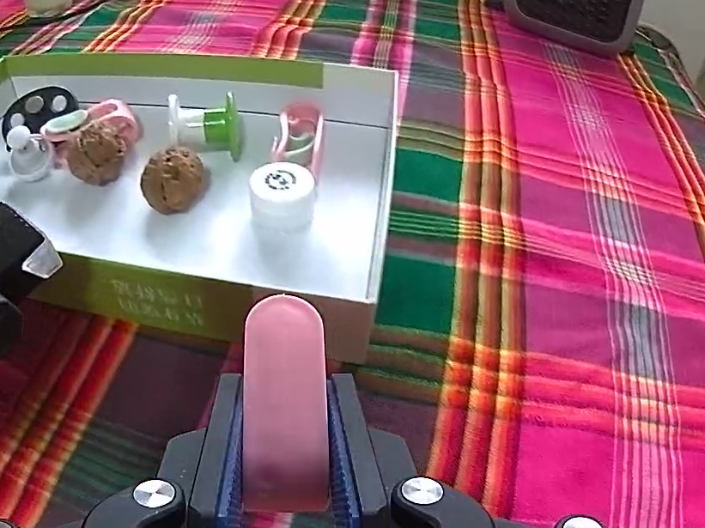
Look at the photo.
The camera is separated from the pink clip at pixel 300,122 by 0.248 meters.
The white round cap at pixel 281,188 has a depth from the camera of 0.212 meters.
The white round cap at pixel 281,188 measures 0.026 meters across.
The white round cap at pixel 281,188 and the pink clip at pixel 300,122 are 0.052 meters apart.
